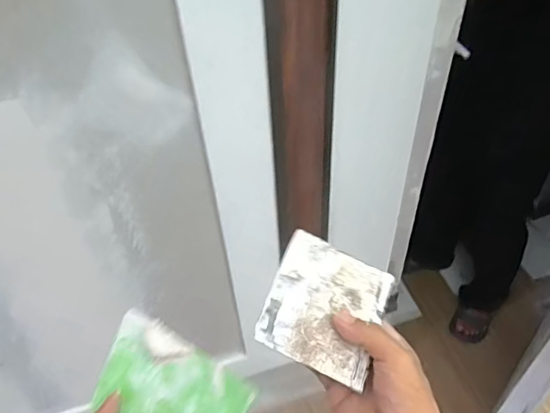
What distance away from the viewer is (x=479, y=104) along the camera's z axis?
1.200m

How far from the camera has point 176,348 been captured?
0.496m

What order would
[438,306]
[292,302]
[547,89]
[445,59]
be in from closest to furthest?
[292,302]
[445,59]
[547,89]
[438,306]

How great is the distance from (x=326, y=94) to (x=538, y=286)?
4.371 feet

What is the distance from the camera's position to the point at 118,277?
0.877m

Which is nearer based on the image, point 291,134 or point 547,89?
point 291,134

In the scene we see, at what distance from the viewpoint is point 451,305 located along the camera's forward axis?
1.657m

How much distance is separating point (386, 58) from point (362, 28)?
2.83 inches

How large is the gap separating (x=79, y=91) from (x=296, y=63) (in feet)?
0.950

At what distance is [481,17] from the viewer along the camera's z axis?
1.072m

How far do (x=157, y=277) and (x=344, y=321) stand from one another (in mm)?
576

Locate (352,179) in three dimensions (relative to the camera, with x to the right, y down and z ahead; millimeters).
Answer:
(140, -49, 873)

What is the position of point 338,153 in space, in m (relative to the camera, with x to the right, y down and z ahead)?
(0.106, -0.090, 0.814)

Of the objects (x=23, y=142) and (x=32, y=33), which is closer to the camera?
(x=32, y=33)

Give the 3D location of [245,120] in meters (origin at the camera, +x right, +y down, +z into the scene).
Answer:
(-0.044, -0.127, 0.716)

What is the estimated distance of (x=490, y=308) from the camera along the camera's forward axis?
5.054 ft

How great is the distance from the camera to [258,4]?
611 mm

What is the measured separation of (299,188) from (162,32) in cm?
36.5

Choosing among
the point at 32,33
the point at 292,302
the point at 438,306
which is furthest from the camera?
the point at 438,306

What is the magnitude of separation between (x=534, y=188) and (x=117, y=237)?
100.0 cm

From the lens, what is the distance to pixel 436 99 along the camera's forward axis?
0.815m

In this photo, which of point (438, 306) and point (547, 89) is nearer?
point (547, 89)

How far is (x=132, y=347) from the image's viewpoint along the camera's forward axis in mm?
516
